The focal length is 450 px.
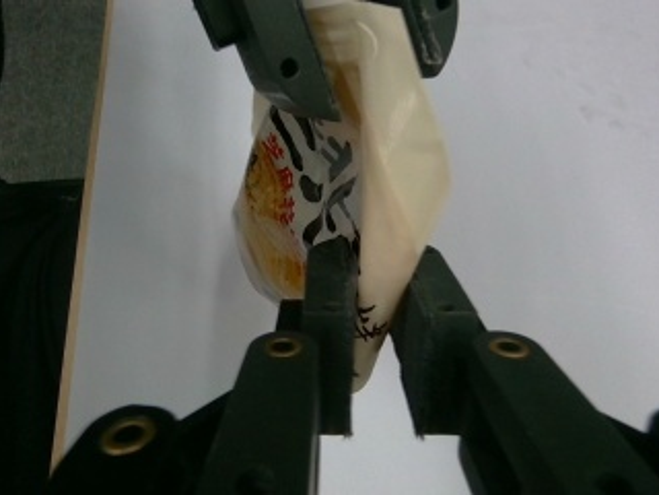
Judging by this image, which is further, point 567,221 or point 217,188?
point 567,221

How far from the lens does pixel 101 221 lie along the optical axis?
23.8cm

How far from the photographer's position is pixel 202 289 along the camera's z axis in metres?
0.233

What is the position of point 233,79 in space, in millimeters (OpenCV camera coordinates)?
(-60, -105, 280)

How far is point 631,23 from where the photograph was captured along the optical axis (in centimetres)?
35.0

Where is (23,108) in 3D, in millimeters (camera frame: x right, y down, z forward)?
(-621, -282, 904)

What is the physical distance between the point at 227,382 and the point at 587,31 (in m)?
0.360

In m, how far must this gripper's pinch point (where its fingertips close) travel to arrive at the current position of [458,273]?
0.159

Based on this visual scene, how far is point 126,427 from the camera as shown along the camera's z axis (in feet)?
0.190

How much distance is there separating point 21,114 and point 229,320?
0.931 meters

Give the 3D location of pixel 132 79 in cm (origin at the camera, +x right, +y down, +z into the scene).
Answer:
(-11.9, -10.2, 27.0)

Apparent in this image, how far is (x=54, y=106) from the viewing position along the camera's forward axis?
0.915 m

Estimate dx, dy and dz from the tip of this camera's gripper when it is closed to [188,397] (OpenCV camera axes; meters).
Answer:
(-0.077, 0.063, 0.102)

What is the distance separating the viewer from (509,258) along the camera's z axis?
0.868ft

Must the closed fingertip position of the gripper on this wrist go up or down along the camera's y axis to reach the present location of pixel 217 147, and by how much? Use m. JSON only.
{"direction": "up", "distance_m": 0.067}

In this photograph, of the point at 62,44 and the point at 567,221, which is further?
the point at 62,44

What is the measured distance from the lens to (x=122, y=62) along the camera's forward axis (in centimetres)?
27.3

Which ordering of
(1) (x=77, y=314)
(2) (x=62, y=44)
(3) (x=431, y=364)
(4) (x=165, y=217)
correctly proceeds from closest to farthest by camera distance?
(3) (x=431, y=364), (1) (x=77, y=314), (4) (x=165, y=217), (2) (x=62, y=44)

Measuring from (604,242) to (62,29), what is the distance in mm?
1142

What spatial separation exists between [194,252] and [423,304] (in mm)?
183

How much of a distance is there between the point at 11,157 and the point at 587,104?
3.201 ft

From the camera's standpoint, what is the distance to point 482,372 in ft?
0.211

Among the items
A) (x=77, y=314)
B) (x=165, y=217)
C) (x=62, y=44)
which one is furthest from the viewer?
(x=62, y=44)

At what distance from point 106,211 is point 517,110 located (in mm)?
268

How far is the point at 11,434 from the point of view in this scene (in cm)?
24.4

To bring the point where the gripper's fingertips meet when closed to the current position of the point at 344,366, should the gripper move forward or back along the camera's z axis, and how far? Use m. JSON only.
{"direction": "back", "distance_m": 0.038}

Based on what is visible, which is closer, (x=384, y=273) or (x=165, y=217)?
(x=384, y=273)
